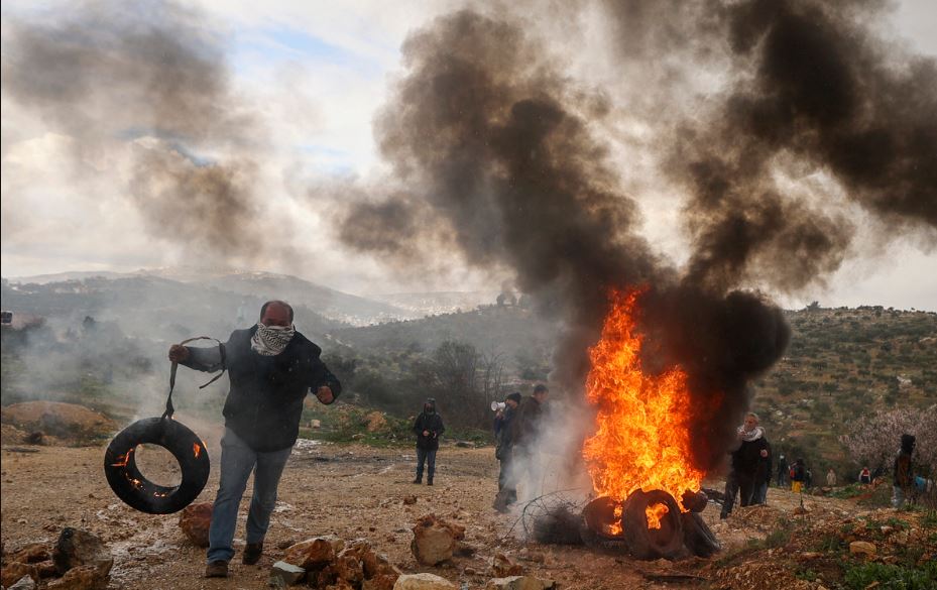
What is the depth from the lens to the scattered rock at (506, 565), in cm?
560.2
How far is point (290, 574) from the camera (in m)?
4.832
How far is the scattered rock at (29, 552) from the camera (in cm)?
516.8
